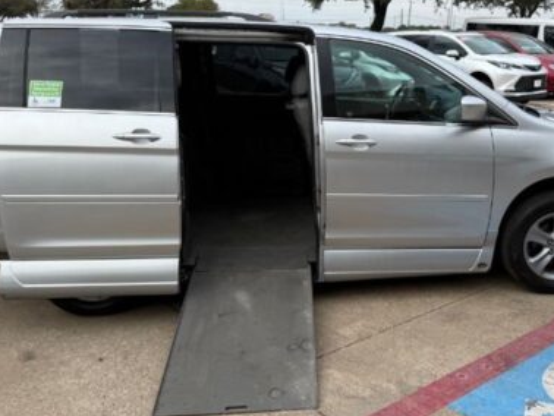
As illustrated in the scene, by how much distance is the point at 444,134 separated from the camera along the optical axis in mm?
3935

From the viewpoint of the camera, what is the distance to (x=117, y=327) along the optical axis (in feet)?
13.3

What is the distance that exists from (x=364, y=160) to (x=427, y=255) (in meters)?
0.74

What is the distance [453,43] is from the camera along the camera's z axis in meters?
15.6

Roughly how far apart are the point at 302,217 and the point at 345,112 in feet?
4.30

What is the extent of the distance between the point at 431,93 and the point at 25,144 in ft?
7.67

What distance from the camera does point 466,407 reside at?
3.07 metres

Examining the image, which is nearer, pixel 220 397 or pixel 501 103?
pixel 220 397

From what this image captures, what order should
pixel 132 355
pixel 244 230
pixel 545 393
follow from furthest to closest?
pixel 244 230, pixel 132 355, pixel 545 393

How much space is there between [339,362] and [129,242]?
132 cm

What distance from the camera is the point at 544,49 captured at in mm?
17062

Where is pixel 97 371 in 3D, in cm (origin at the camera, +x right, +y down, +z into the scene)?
(-91, 83, 359)

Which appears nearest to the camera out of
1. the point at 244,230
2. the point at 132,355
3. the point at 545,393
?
the point at 545,393

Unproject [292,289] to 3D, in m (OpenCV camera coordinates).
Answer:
(0.09, 0.47, 3.97)

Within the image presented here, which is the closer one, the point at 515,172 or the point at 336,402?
the point at 336,402

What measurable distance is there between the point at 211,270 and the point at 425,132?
155 cm

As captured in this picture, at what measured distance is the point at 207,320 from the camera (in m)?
3.77

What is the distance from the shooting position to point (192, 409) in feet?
10.4

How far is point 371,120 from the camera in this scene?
391cm

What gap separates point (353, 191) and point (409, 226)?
43 cm

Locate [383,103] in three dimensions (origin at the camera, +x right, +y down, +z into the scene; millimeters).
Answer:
(646, -637, 3992)

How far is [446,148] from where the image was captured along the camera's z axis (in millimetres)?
3921
